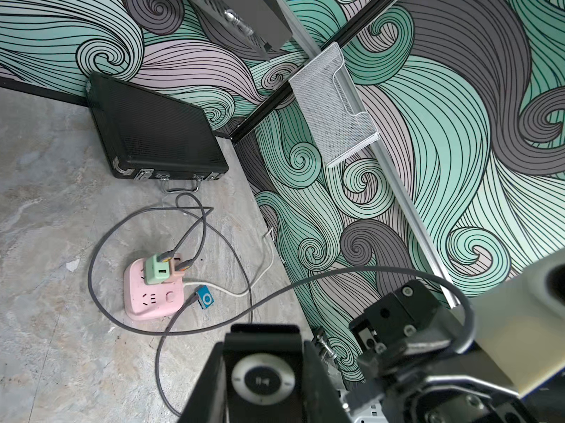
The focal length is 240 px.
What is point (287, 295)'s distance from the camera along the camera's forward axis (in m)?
0.75

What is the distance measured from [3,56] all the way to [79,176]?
21.6 centimetres

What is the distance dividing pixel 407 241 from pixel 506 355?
611 mm

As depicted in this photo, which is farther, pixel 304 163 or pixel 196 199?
pixel 304 163

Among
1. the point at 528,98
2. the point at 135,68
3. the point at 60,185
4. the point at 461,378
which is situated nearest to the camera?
the point at 461,378

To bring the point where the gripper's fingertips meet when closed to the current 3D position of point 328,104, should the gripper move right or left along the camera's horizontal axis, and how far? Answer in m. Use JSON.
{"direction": "right", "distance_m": 0.134}

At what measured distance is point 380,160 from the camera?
0.69m

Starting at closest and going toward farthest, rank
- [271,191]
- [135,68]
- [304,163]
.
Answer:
[135,68]
[304,163]
[271,191]

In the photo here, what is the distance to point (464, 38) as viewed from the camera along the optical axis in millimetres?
607

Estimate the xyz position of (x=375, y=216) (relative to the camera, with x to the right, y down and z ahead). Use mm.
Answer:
(272, 15, 733)

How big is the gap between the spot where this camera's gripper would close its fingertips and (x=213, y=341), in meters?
0.46

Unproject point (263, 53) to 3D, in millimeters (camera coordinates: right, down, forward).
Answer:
(-55, -402, 650)

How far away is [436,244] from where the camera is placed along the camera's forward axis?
0.67 m

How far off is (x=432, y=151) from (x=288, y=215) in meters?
0.45

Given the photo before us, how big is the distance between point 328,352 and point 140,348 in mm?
611

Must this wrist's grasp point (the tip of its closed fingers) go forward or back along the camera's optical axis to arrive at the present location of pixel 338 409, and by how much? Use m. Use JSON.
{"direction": "back", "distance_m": 0.030}

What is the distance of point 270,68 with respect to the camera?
71.8 cm

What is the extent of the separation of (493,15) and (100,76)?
86.6cm

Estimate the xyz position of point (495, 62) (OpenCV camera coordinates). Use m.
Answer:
(0.481, -0.317, 0.588)

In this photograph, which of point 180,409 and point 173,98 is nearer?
point 180,409

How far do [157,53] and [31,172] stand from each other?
13.09 inches

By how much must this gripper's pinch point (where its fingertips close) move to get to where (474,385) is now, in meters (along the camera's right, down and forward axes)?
(0.098, 0.025, 0.024)

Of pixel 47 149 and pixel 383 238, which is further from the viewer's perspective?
pixel 383 238

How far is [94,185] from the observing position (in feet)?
1.38

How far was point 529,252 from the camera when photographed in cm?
58.6

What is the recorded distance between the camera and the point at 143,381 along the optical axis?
0.36 meters

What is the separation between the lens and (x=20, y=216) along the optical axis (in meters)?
0.32
